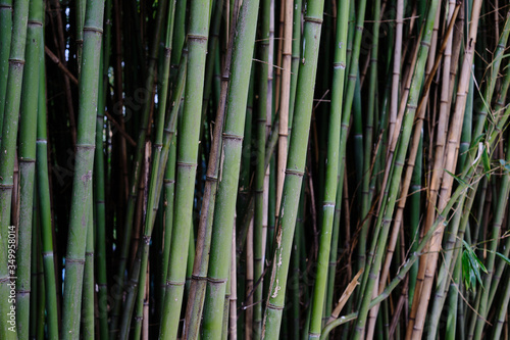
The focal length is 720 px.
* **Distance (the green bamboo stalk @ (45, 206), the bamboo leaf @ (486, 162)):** 1.77 m
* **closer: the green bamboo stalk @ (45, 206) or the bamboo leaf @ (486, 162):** the green bamboo stalk
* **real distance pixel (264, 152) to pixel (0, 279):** 1.10 m
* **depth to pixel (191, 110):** 2.18 m
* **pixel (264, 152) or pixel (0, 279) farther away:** pixel (264, 152)
